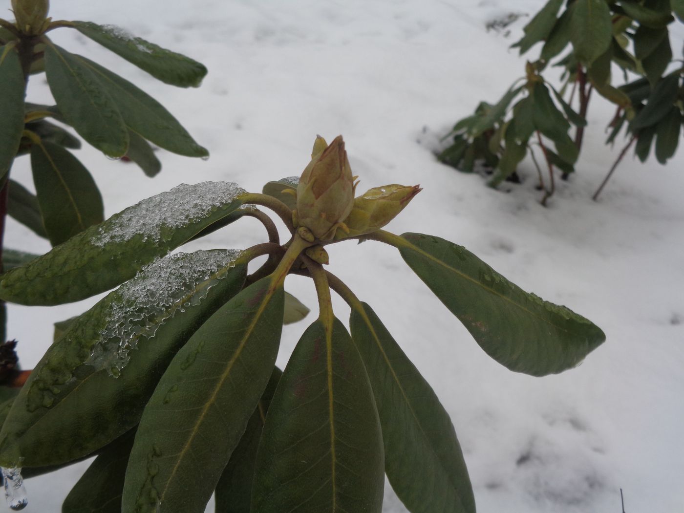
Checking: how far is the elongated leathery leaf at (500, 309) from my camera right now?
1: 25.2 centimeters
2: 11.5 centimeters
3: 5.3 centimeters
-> 1
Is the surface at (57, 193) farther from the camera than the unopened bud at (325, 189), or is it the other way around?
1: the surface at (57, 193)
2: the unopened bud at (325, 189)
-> 1
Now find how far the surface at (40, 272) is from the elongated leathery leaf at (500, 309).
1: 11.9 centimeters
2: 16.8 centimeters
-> 2
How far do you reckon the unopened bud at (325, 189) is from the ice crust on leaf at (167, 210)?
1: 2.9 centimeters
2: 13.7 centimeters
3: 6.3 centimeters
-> 3
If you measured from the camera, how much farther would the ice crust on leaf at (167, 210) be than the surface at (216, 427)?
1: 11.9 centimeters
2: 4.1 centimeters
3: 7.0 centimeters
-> 2
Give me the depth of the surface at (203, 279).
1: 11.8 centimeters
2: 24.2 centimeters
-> 2
